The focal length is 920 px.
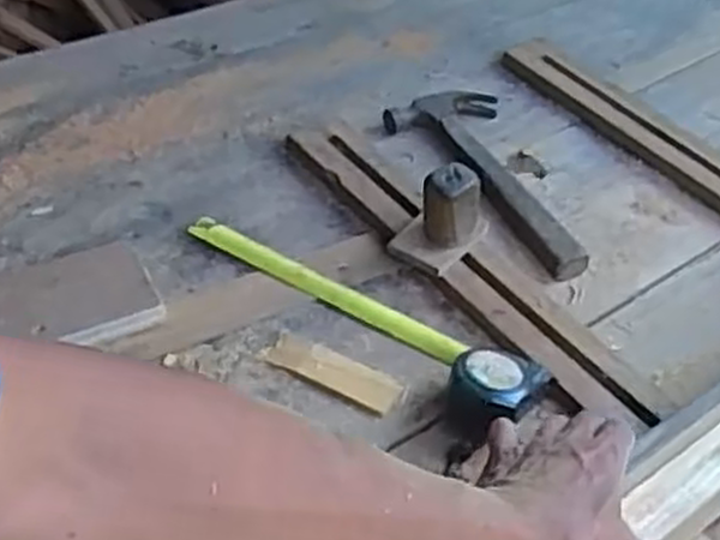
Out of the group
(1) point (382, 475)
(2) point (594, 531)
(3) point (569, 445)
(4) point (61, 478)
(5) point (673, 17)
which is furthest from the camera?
(5) point (673, 17)

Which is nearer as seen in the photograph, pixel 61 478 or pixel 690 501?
pixel 61 478

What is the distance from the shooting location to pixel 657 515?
531 millimetres

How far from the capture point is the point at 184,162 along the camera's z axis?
2.865 feet

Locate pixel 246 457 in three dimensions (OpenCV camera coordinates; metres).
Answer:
(-0.041, 0.070, 0.359)

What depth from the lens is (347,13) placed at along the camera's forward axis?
1118mm

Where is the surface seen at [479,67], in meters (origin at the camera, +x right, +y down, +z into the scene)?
(0.130, -0.221, 0.991)

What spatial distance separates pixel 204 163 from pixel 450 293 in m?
0.277

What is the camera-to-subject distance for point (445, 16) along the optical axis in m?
1.106

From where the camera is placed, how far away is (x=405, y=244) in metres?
0.755

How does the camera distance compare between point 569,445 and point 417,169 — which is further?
point 417,169

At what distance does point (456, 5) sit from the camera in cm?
110.7

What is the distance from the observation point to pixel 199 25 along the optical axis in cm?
107.6

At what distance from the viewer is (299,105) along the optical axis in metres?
0.946

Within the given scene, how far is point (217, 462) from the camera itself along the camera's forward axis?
352 millimetres

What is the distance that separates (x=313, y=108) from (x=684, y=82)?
0.405 meters

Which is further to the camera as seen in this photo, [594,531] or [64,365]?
[594,531]

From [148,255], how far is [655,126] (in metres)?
0.496

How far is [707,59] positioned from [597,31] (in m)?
0.134

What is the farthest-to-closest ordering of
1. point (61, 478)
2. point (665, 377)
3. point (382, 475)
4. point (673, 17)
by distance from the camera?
point (673, 17) > point (665, 377) > point (382, 475) > point (61, 478)

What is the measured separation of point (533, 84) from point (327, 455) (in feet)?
2.191

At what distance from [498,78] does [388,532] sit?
0.675 metres

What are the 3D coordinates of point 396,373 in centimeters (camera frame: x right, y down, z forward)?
(2.7, 7.5, 67.7)
